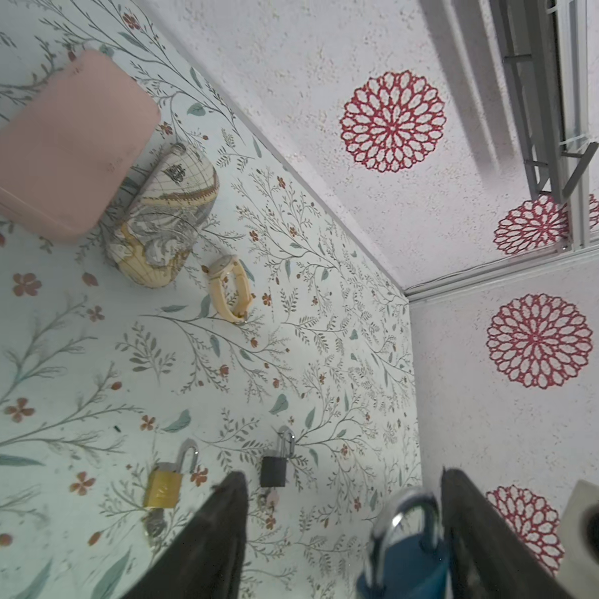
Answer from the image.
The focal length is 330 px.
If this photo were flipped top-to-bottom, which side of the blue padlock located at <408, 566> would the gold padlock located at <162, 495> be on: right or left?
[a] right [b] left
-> [b] left
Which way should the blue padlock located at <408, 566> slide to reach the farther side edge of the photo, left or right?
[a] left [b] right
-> [a] left
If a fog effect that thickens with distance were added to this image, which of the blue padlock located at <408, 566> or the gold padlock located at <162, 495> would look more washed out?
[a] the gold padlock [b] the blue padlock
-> [a] the gold padlock
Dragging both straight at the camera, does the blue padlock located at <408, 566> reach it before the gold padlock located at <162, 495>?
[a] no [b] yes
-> [b] yes
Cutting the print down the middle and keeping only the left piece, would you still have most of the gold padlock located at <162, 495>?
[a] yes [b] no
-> [a] yes
